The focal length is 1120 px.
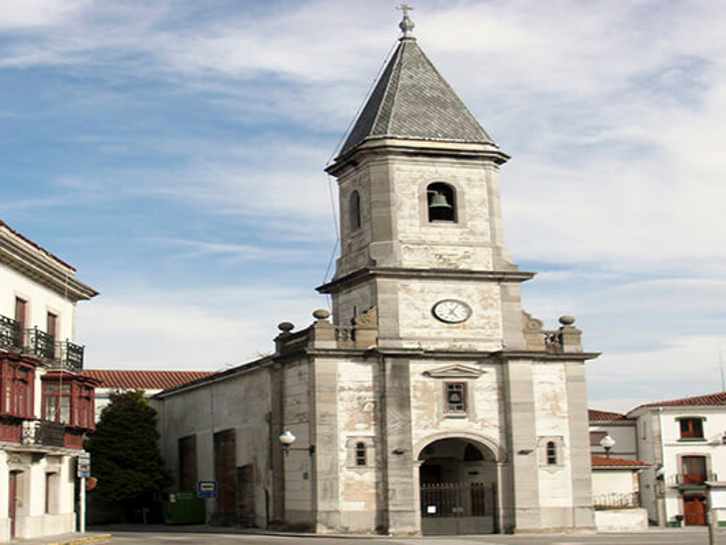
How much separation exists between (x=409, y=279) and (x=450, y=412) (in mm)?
5026

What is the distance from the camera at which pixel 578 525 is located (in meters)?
40.7

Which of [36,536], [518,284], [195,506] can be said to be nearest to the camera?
[36,536]

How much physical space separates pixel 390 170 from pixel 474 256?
4.54 m

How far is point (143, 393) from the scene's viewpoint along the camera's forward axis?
55.5 m

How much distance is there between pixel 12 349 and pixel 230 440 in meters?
16.8

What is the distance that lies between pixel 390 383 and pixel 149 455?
57.3ft

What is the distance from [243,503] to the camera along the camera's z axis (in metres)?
45.8

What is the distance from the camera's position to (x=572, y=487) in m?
41.1

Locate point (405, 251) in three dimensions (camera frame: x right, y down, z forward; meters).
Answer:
(1.56, -0.78, 41.77)

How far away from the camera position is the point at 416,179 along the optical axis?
4254 centimetres

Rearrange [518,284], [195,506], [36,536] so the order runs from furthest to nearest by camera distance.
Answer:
[195,506] → [518,284] → [36,536]

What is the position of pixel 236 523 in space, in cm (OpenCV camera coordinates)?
(-524, 1040, 4625)

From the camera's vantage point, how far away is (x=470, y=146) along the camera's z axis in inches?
1707

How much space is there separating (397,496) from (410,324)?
622 cm

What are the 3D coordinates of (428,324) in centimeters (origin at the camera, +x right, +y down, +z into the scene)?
(239, 192, 4131)

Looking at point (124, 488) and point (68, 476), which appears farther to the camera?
point (124, 488)

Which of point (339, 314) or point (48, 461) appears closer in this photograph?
point (48, 461)

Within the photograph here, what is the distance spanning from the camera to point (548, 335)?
42.6 m

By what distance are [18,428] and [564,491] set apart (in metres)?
19.7

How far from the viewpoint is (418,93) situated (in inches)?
1757

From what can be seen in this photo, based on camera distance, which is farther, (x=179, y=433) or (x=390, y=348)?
(x=179, y=433)

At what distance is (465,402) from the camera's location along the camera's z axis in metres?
40.8
